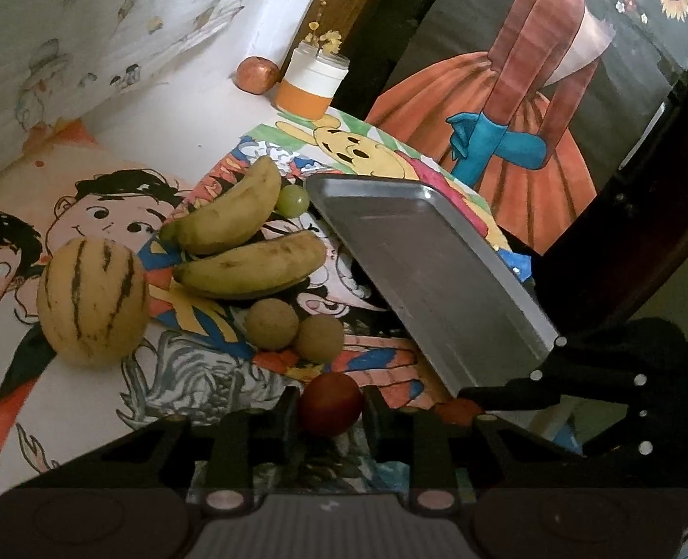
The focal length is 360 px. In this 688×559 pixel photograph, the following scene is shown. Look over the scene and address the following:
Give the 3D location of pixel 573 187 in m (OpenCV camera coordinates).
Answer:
(0.568, -0.239, 0.740)

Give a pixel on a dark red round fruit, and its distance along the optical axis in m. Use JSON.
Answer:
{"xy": [330, 403], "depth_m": 0.137}

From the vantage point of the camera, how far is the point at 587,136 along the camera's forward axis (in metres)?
0.66

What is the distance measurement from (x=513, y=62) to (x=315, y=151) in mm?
546

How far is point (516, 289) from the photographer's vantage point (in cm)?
34.8

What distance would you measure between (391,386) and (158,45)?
330 millimetres

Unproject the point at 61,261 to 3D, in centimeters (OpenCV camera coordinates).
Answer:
(-10.2, -0.9, 10.1)

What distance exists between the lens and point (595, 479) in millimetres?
50

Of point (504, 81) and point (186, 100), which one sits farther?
point (504, 81)

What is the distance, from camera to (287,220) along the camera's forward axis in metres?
0.28

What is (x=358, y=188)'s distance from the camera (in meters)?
0.35

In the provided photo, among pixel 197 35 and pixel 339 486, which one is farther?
pixel 197 35

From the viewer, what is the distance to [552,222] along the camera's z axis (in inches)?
31.86

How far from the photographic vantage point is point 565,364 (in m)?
0.17

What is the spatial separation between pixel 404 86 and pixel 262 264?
67.2 centimetres

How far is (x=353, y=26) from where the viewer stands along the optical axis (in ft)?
1.57

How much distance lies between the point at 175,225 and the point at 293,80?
0.34m
